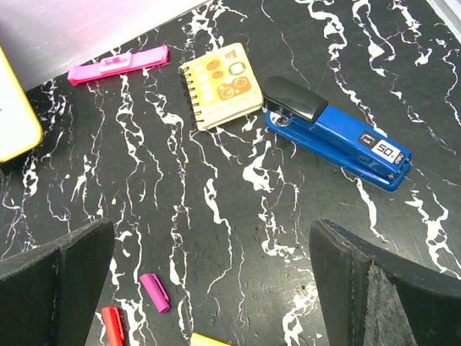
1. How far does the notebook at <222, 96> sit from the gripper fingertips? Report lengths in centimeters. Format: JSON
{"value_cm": 26.7}
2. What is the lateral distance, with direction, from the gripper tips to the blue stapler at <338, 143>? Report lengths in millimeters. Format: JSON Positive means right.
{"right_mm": 108}
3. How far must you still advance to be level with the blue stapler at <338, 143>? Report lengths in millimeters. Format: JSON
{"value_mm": 134}
